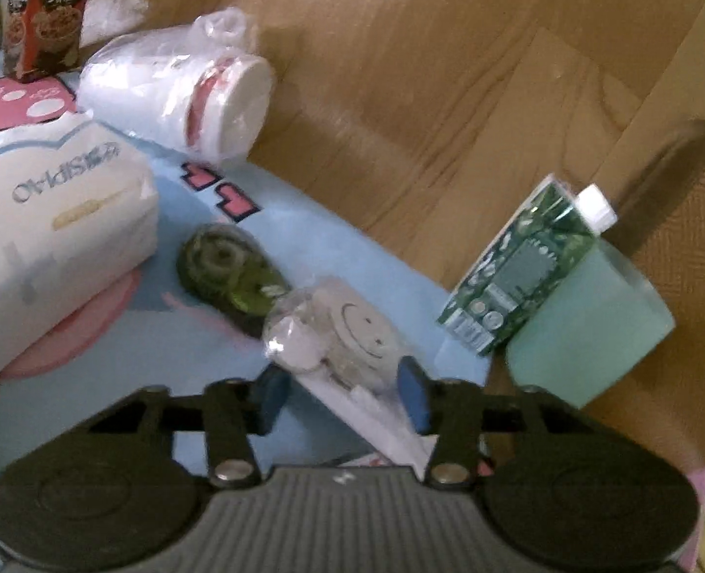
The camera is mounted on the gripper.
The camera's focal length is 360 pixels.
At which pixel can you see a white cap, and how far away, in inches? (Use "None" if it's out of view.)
595,208, 6.4 in
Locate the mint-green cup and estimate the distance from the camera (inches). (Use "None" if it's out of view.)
591,326, 6.8 in
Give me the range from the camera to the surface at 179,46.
7.4 in
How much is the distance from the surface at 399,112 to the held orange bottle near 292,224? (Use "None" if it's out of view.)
None
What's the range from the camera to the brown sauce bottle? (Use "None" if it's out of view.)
None
